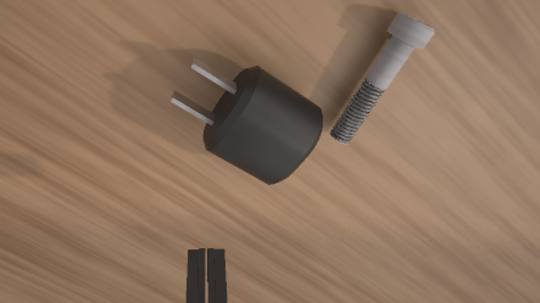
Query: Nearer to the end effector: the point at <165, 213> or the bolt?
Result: Looking at the bolt and the point at <165, 213>, the one closer to the robot's fingers is the point at <165, 213>.
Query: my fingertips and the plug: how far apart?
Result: The straight-line distance between the gripper tips and the plug is 1.7 inches.
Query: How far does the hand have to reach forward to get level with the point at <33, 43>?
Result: Projected onto the approach axis, the distance from the fingertips to the point at <33, 43> comes to 1.9 inches.
